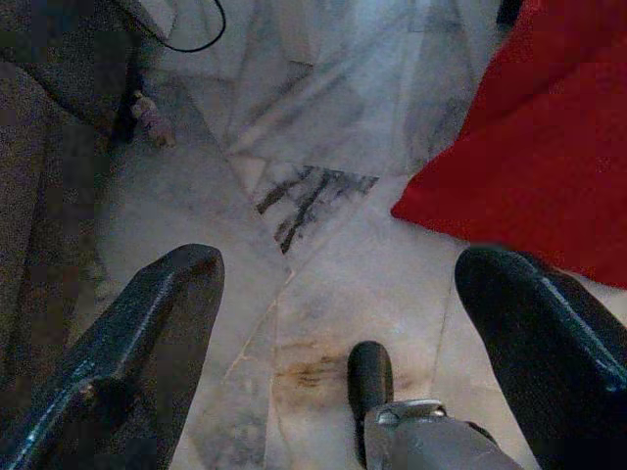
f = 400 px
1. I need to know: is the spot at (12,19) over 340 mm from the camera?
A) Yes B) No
A
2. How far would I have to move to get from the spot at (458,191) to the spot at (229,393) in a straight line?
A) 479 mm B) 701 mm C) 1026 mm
A
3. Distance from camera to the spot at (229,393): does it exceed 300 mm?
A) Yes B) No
A
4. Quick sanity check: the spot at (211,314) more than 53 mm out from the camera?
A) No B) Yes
B
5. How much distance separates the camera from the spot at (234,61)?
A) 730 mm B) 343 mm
A
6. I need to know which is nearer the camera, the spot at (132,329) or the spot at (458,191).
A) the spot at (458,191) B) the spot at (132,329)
B
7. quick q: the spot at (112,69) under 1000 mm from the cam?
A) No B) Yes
B
